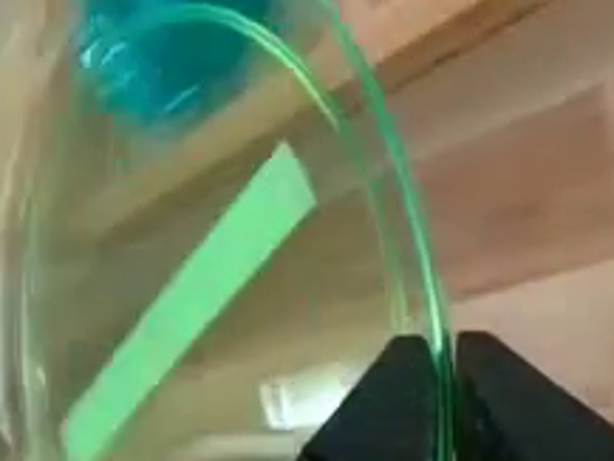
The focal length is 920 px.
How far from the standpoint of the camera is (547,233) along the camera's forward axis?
231 millimetres

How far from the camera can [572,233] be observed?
0.739 ft

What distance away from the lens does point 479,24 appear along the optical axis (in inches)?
9.52

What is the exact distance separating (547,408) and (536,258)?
0.156 m

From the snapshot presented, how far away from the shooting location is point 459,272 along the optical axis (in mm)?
254

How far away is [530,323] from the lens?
0.234 m

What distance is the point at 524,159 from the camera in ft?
0.780

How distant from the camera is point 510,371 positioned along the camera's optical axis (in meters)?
0.091

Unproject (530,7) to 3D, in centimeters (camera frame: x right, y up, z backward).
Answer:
(5.8, 5.8, -23.6)

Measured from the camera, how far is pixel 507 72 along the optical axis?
9.57 inches

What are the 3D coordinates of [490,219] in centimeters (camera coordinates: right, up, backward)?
(5.0, 0.3, -24.6)

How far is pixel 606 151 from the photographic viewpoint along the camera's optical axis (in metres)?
0.219

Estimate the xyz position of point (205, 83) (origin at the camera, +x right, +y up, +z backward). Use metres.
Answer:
(-0.028, 0.041, -0.258)
